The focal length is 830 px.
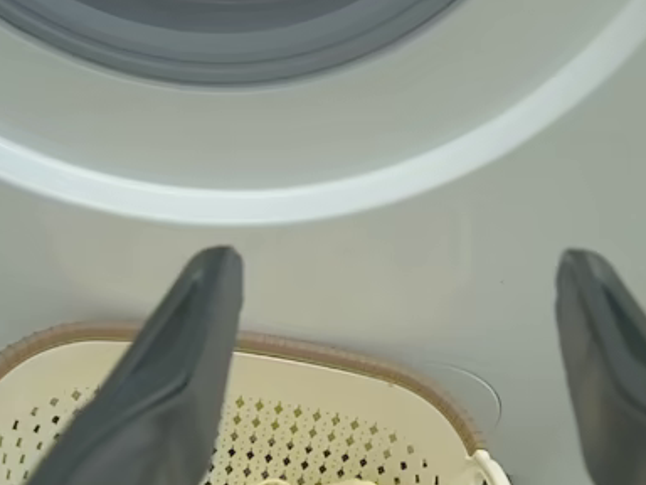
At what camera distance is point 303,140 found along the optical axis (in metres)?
0.439

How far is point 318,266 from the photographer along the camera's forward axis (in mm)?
476

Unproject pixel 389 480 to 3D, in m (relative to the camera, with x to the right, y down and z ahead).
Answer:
(0.043, 0.149, 0.539)

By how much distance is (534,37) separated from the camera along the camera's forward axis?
1.266 feet

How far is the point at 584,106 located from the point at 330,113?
12.9 cm

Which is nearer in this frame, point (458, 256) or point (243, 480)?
point (458, 256)

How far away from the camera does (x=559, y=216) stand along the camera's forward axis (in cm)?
44.2

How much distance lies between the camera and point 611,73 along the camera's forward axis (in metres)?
0.378

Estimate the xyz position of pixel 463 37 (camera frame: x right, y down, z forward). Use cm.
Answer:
(6.8, -9.9, 39.2)

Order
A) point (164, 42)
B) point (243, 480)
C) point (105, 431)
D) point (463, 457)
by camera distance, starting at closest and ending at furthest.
point (105, 431)
point (164, 42)
point (463, 457)
point (243, 480)

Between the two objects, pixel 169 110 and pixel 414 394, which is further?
pixel 414 394

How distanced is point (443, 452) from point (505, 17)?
0.855 ft

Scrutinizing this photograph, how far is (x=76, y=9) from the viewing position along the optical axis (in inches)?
15.63

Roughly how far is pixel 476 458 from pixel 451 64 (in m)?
0.222

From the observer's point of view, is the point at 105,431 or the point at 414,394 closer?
the point at 105,431

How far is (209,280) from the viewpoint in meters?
0.105

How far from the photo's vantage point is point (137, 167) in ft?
1.501

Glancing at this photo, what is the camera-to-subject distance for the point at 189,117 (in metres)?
0.436

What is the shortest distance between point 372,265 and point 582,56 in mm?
166

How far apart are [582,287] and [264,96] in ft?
1.131

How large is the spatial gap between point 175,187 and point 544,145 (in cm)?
20.0

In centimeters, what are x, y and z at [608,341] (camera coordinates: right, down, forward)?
(3.0, 1.0, 8.7)

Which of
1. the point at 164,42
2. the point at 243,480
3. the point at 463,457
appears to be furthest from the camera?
the point at 243,480
